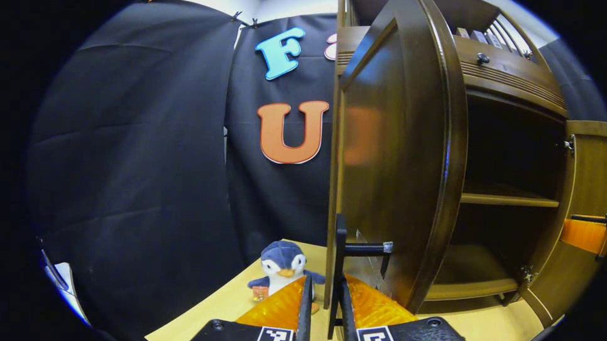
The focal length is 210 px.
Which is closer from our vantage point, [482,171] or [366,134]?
[366,134]

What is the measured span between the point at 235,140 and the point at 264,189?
268 millimetres

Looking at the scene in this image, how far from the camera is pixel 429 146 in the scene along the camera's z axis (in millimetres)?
90

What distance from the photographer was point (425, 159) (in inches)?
3.71

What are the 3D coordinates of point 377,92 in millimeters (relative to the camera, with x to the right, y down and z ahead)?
(65, -83, 163)

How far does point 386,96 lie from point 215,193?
775mm

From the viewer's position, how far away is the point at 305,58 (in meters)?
0.75

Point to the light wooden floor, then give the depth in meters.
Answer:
[231,305], 0.366 meters

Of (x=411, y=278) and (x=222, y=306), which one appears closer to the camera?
(x=411, y=278)

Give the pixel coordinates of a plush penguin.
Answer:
(281, 268)

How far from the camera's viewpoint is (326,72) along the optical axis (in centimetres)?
72.6

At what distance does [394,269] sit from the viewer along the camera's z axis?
11.4 centimetres

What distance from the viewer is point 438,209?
0.266ft

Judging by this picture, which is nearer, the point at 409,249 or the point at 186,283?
the point at 409,249

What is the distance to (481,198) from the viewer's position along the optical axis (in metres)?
0.23

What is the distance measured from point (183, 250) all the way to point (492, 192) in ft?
3.22

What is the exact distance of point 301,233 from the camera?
843 mm

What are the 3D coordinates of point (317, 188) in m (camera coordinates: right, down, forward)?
(0.055, 0.081, 0.780)

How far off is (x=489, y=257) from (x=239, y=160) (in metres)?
1.04
